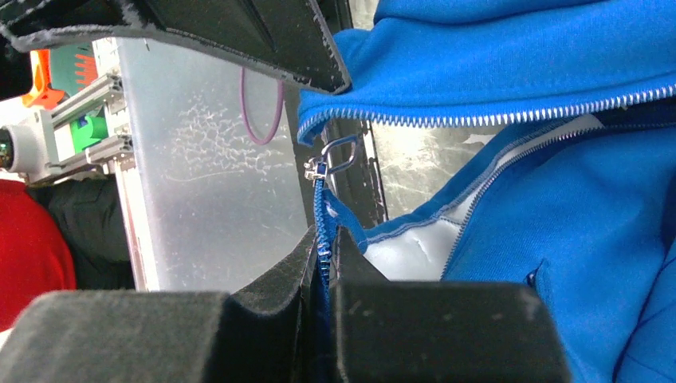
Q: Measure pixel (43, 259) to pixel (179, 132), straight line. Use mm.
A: 528 mm
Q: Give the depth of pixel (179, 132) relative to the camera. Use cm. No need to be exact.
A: 60 cm
